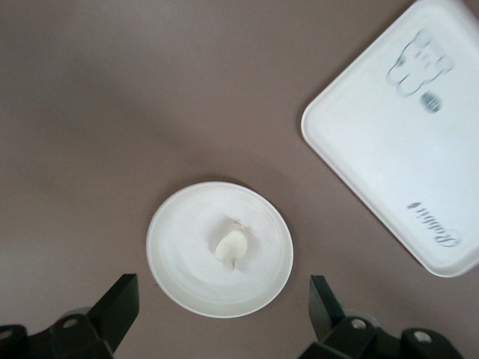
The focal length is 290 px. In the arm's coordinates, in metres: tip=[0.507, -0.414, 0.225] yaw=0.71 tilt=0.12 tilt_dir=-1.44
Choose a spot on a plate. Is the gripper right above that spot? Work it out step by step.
Plate: pixel (180, 292)
Spot straight below the gripper: (245, 197)
Error right in the image ≈ -0.098 m
Error up in the image ≈ -0.143 m
Image right, in the arm's axes = (cos(yaw), sin(yaw)) = (cos(0.71), sin(0.71)) = (0.758, 0.652)
Image up, in the arm's axes = (-sin(yaw), cos(yaw)) = (-0.652, 0.758)
Move = error right × image right + error up × image up = -0.098 × (0.758, 0.652) + (-0.143) × (-0.652, 0.758) = (0.019, -0.172) m
New position = tip + move = (0.507, -0.414) + (0.019, -0.172) = (0.526, -0.586) m
Length of the move = √(0.019² + (-0.172)²) = 0.173 m
Lined up (within 0.02 m)? 0.173 ≥ 0.02, so no
